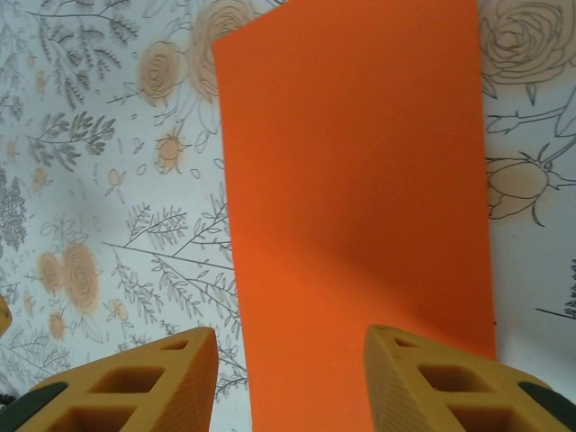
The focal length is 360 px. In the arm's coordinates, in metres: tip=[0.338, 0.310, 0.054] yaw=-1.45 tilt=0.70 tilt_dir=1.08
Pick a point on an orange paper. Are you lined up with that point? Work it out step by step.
Orange paper: at (351, 99)
Going straight down, the gripper lands at: (350, 305)
Offset right in the picture ~ 0.000 m
Offset up in the picture ~ 0.069 m
Picture right, in the arm's axes = (cos(yaw), sin(yaw)) = (cos(-1.45), sin(-1.45)) = (0.121, -0.993)
Picture up, in the arm's axes = (-sin(yaw), cos(yaw)) = (0.993, 0.121)
Move = offset right * picture right + offset up * picture up = 0.000 * (0.121, -0.993) + 0.069 * (0.993, 0.121) = (0.069, 0.008) m
Goal = tip + move = (0.338, 0.310) + (0.069, 0.008) = (0.407, 0.318) m
Length of the move = sqrt(0.069**2 + 0.008**2) = 0.069 m
Lined up (within 0.02 m)? 0.069 >= 0.02, so no
